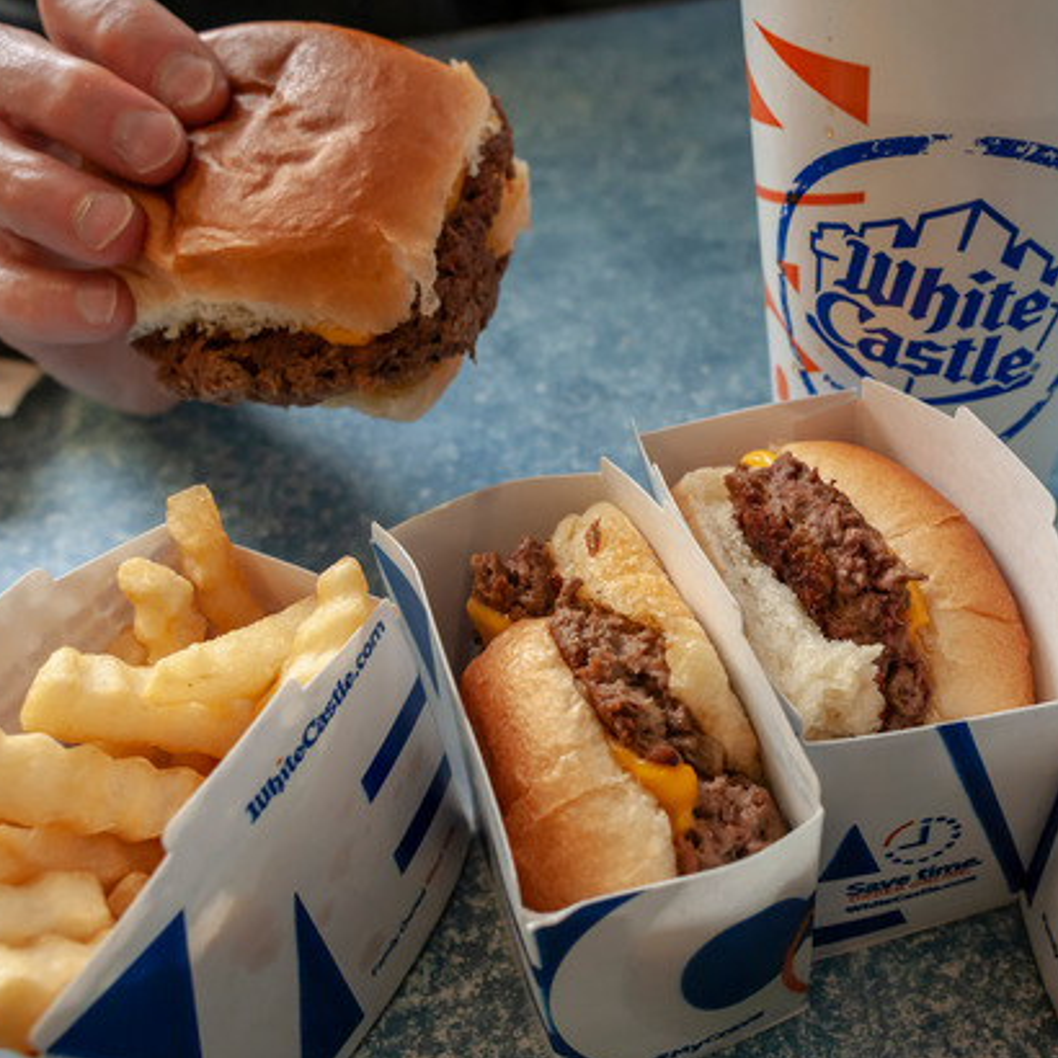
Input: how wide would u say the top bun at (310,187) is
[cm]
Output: Around 6.7 cm
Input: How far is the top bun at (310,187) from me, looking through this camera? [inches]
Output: Around 8.2 in
